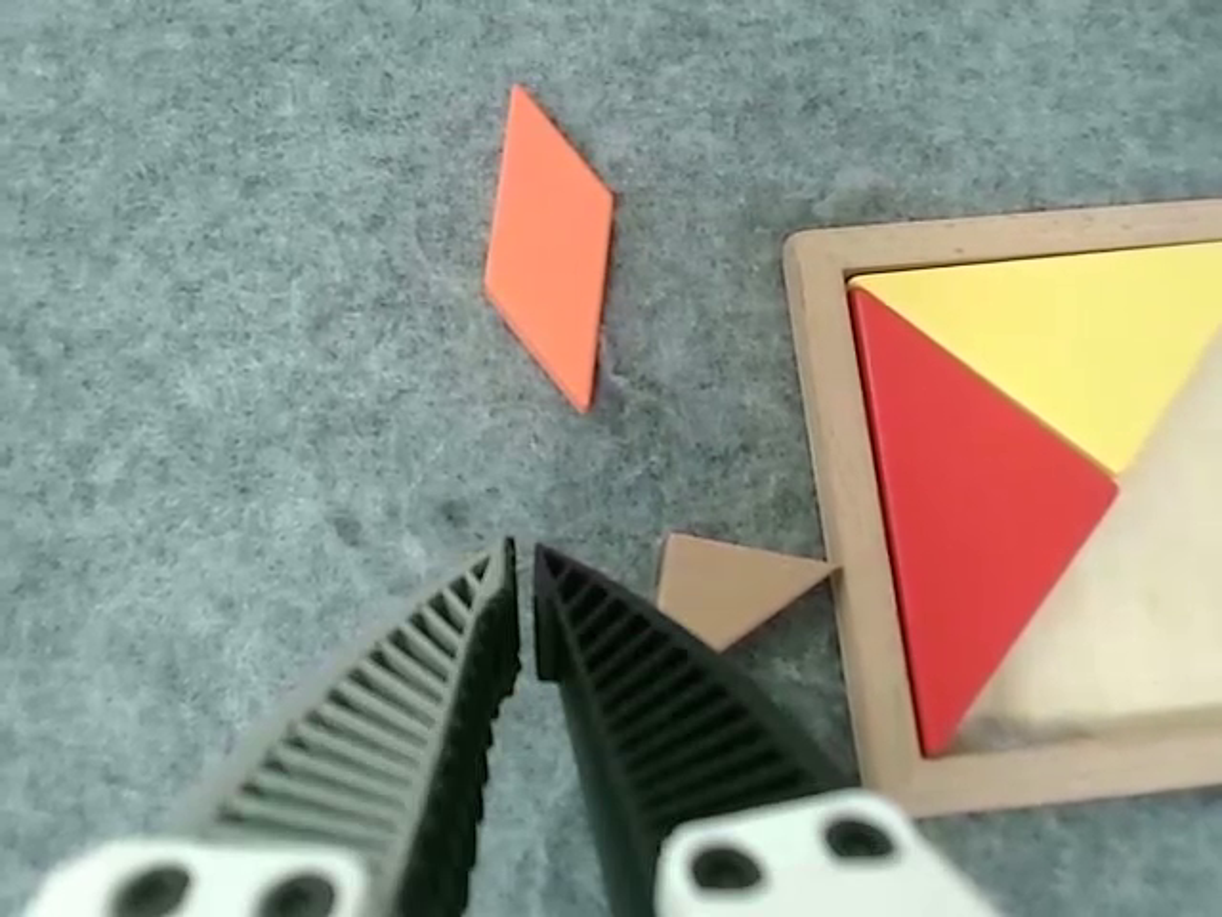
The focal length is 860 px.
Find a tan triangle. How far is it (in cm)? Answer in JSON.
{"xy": [730, 583], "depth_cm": 16.8}
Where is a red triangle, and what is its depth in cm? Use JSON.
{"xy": [965, 518], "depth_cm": 17.4}
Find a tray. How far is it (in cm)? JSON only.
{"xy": [821, 480], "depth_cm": 17.8}
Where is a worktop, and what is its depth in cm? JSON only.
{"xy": [231, 383], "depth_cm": 17.8}
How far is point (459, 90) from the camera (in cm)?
19.4
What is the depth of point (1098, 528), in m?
0.176
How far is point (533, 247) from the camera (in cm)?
18.5
